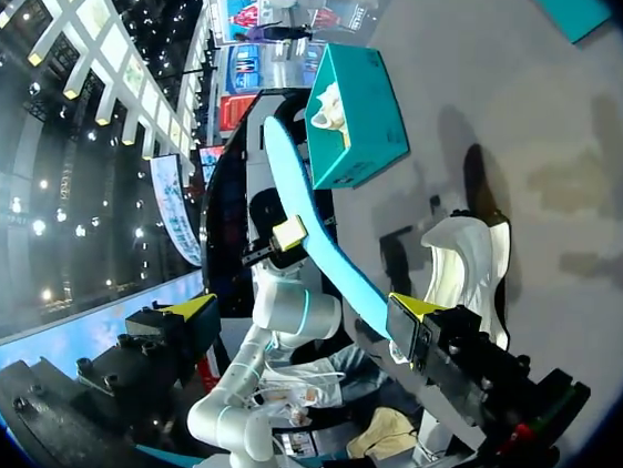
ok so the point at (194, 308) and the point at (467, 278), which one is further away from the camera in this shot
the point at (467, 278)
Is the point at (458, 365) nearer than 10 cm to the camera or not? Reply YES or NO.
YES
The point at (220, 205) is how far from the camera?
264.5 cm
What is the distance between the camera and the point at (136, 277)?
520.0 cm
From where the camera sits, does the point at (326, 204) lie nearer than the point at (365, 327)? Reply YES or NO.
NO
